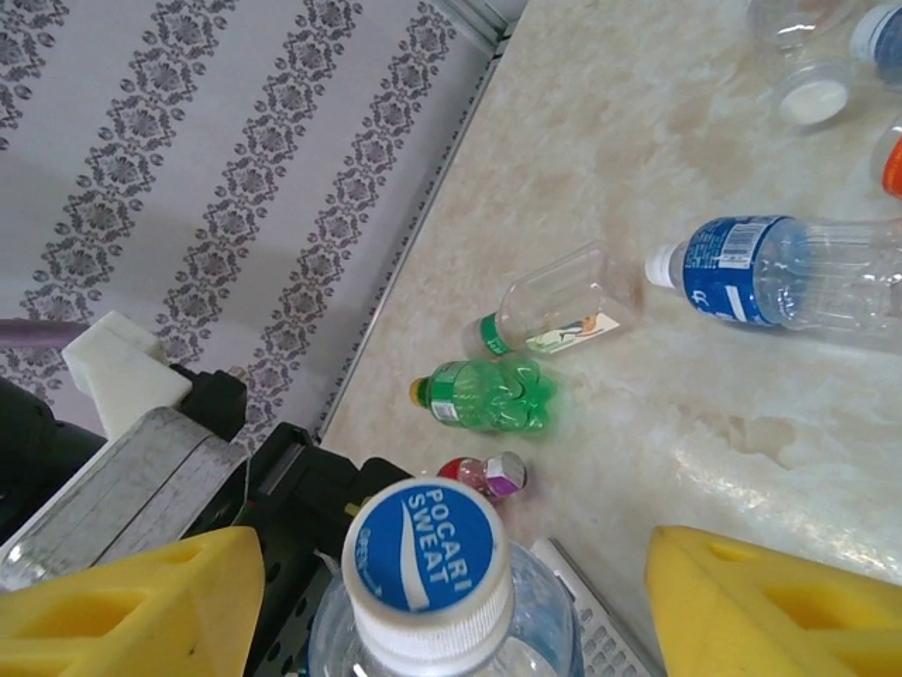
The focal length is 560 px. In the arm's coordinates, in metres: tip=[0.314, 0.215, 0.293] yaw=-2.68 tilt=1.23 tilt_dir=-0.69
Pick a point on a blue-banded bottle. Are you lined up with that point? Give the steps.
Blue-banded bottle: pixel (789, 268)
Spot straight below the gripper: (456, 554)
Error right in the image ≈ 0.027 m
Error up in the image ≈ 0.175 m
Image right, in the arm's axes = (cos(yaw), sin(yaw)) = (cos(-2.68), sin(-2.68)) = (-0.895, -0.445)
Image up, in the arm's axes = (-sin(yaw), cos(yaw)) = (0.445, -0.895)
Move = error right × image right + error up × image up = 0.027 × (-0.895, -0.445) + 0.175 × (0.445, -0.895) = (0.054, -0.169) m
New position = tip + move = (0.314, 0.215) + (0.054, -0.169) = (0.368, 0.046) m
Length of the move = √(0.054² + (-0.169)²) = 0.177 m
Lined up (within 0.02 m)? 0.177 ≥ 0.02, so no
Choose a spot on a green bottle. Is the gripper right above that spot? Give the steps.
Green bottle: pixel (488, 397)
Spot straight below the gripper: (456, 554)
Error right in the image ≈ -0.207 m (as if seen from straight overhead; perspective puts the point's pixel right of the landing spot)
Error up in the image ≈ 0.195 m
Image right, in the arm's axes = (cos(yaw), sin(yaw)) = (cos(-2.68), sin(-2.68)) = (-0.895, -0.445)
Image up, in the arm's axes = (-sin(yaw), cos(yaw)) = (0.445, -0.895)
Move = error right × image right + error up × image up = -0.207 × (-0.895, -0.445) + 0.195 × (0.445, -0.895) = (0.272, -0.082) m
New position = tip + move = (0.314, 0.215) + (0.272, -0.082) = (0.586, 0.133) m
Length of the move = √(0.272² + (-0.082)²) = 0.284 m
Lined up (within 0.02 m)? 0.284 ≥ 0.02, so no
